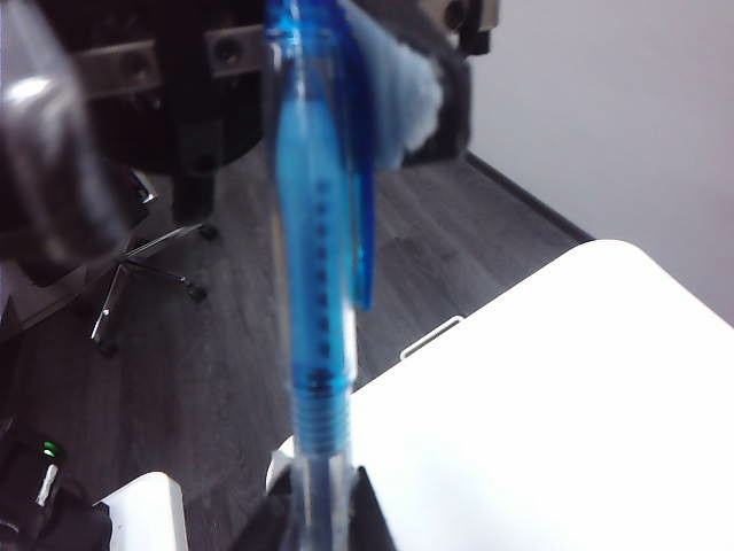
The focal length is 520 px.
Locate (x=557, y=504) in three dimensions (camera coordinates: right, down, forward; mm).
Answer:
(150, 187, 426)

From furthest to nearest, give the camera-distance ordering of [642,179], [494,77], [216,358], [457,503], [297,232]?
1. [216,358]
2. [494,77]
3. [642,179]
4. [457,503]
5. [297,232]

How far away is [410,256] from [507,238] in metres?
0.321

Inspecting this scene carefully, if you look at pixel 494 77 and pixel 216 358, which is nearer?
pixel 494 77

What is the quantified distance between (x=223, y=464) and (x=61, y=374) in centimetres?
102.8

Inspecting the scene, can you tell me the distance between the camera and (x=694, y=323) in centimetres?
48.6

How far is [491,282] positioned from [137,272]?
1.584 meters

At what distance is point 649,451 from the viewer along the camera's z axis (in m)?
0.426

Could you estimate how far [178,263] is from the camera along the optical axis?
7.456 feet

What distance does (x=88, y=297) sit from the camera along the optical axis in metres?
2.390

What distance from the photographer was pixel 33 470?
39.6 cm

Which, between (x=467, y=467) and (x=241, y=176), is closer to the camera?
(x=467, y=467)

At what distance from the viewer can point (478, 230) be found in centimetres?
167.6

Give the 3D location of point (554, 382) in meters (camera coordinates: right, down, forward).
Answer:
(0.174, 0.104, 0.502)

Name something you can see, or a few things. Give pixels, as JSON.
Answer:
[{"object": "slim clear-and-blue plastic pen", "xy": [312, 344]}]

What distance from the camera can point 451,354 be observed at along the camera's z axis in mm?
573

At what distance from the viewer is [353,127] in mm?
79

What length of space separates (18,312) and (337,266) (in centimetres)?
267.7
